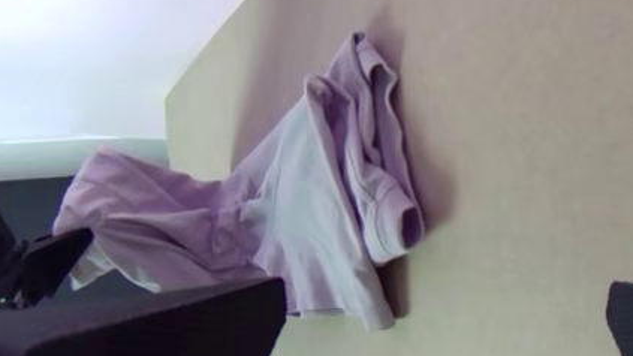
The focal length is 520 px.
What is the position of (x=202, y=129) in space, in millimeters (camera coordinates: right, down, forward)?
(-175, -72, 769)

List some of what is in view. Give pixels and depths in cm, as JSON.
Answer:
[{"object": "t-shirt", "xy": [307, 196], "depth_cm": 45.2}]

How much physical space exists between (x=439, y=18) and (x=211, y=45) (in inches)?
18.71

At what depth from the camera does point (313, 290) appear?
46.9 centimetres

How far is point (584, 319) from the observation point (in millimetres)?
236

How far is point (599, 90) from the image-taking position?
0.721 ft

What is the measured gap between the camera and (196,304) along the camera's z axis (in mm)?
80

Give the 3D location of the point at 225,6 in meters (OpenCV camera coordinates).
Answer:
(-0.130, -0.224, 0.656)

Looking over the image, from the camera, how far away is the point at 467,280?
310 mm

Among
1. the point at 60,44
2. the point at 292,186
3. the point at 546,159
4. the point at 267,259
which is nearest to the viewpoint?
the point at 546,159

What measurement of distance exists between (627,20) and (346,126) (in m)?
0.224

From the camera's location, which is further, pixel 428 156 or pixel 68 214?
pixel 68 214

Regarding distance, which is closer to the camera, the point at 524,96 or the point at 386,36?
the point at 524,96

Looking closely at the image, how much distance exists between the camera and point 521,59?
26.1 centimetres

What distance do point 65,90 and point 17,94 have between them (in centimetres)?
10.1

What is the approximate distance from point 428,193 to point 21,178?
1.797 metres

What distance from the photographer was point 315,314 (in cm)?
48.9

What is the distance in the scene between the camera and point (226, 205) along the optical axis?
602 mm
